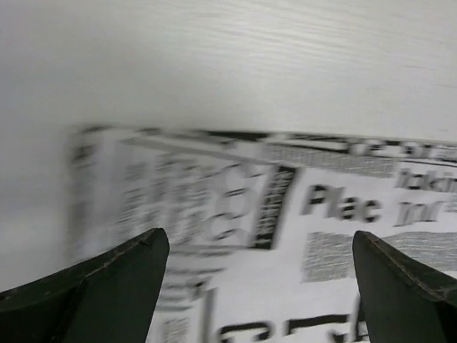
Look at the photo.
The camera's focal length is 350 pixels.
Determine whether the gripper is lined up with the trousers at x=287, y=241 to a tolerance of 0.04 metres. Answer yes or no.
No
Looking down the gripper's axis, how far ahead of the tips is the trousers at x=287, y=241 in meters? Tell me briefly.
Around 0.042 metres forward.
